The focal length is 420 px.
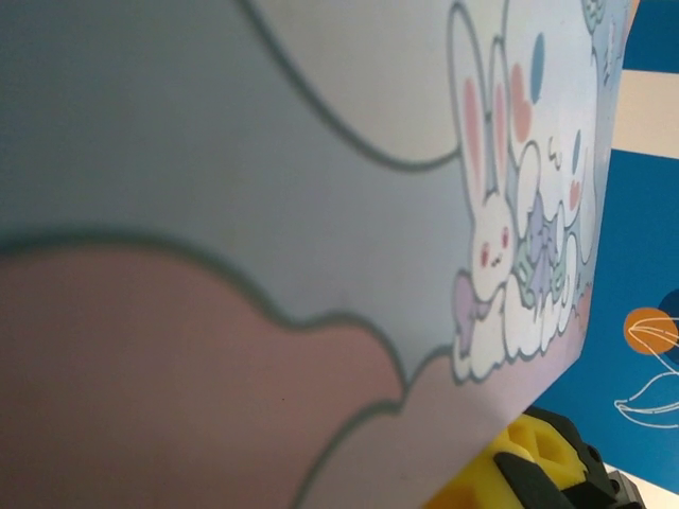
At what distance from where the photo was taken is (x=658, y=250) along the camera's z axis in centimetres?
54.9

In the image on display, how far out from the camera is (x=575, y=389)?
0.578 meters

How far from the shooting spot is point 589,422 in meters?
0.569

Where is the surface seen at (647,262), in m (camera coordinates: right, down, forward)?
(0.412, 0.014, 0.553)

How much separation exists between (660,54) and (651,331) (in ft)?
1.230

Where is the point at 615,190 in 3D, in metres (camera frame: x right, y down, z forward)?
(0.382, -0.086, 0.573)

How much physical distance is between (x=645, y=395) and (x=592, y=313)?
0.120 meters

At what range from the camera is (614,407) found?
0.558 metres

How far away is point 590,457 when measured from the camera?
0.151m

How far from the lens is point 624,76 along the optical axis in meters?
0.579

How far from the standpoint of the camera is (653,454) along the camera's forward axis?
53.7 centimetres

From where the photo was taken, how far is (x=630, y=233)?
1.847 feet

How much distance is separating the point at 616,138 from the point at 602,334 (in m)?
0.274

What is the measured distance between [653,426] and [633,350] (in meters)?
0.098

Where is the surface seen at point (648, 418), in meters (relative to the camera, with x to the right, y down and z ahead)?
(0.404, 0.218, 0.541)

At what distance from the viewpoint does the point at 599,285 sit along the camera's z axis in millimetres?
573

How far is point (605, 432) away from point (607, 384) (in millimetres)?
64
